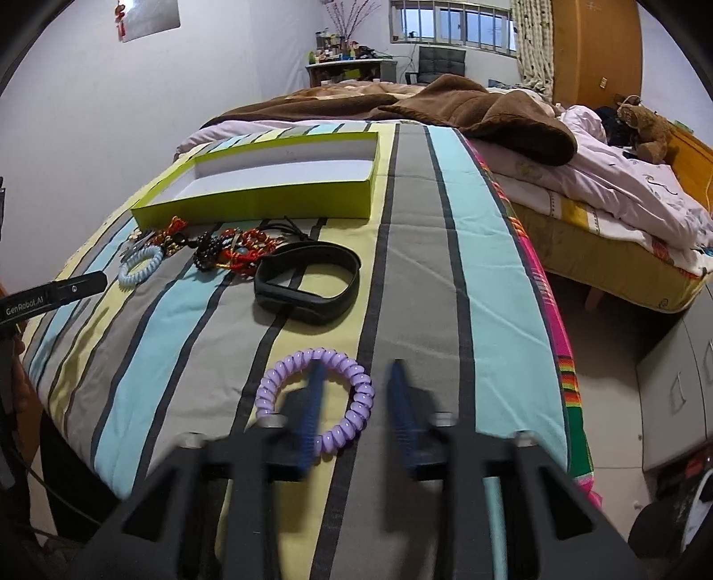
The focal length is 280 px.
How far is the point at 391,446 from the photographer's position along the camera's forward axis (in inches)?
4.10

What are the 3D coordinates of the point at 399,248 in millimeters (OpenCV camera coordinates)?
(32, -35, 186)

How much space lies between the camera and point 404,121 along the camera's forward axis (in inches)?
21.91

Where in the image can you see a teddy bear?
(641, 121)

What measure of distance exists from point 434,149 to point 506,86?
247.6 centimetres

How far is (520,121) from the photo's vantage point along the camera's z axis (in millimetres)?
391

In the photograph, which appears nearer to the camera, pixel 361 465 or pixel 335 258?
pixel 361 465

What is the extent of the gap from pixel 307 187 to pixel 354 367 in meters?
0.14

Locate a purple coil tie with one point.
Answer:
(362, 400)

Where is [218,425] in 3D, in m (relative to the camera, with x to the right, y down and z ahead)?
(-0.066, 0.061, 0.111)

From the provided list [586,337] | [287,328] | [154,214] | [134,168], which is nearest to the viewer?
[287,328]

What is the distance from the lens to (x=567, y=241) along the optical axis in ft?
1.56

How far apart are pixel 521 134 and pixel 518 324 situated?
519 mm

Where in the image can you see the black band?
(307, 282)

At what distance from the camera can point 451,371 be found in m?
0.12

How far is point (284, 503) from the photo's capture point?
0.292 feet

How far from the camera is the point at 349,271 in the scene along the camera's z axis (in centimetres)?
17.6

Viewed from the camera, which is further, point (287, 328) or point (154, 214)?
point (154, 214)

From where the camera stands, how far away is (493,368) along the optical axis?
0.12 meters

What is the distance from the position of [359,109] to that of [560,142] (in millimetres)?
596
